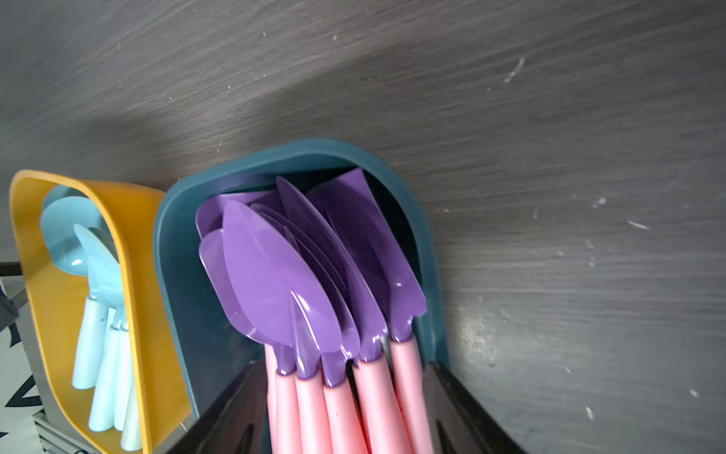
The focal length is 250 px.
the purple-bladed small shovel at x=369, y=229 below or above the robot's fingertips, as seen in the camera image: Above
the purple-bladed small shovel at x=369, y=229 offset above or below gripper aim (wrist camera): Up by 31 mm
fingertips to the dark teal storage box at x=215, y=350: 127 mm
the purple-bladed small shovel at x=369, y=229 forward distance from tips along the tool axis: 51 mm
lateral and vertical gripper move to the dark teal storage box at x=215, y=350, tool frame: Left by 94 mm; down by 62 mm
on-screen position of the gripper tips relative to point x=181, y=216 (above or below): Below
